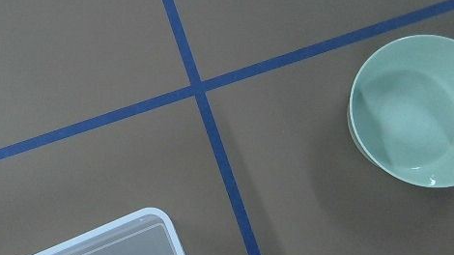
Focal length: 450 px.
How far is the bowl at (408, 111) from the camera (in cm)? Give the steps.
Actual size ≈ 11.9 cm
Opposite edges: (408, 37), (408, 182)
Apparent size = 182 - 37 = 145 px
Distance = focal length * actual size / apparent size = 450 * 11.9 / 145 = 36.9 cm
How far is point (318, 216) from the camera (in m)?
0.378
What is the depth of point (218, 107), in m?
0.399
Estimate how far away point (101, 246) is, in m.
0.389
